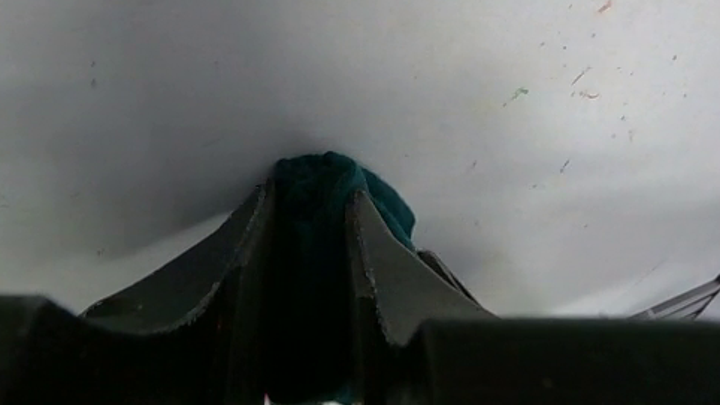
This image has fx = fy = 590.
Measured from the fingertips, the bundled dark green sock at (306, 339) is 34mm away.
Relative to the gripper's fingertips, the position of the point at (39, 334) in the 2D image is lower.
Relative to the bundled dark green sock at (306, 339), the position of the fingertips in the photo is higher.
